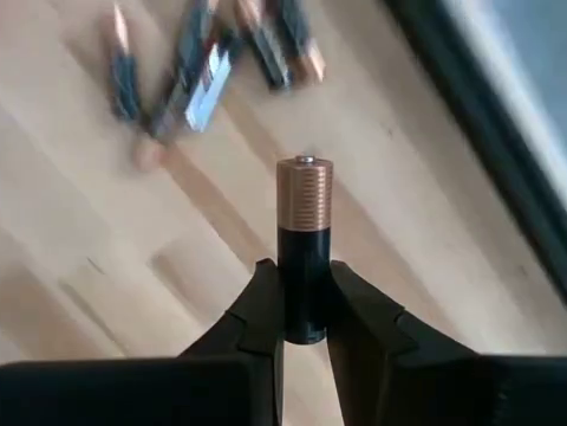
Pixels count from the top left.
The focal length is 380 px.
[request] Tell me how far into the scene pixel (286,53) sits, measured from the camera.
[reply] Approx. 0.19 meters.
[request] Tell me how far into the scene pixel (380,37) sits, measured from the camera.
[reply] Approx. 0.20 meters.
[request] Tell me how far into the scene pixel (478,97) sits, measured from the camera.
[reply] Approx. 0.20 meters.
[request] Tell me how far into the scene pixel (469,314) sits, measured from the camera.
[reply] Approx. 0.23 meters.
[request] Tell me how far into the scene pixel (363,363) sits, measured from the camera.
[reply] Approx. 0.07 meters.
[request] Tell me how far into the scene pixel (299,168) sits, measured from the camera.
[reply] Approx. 0.09 meters.
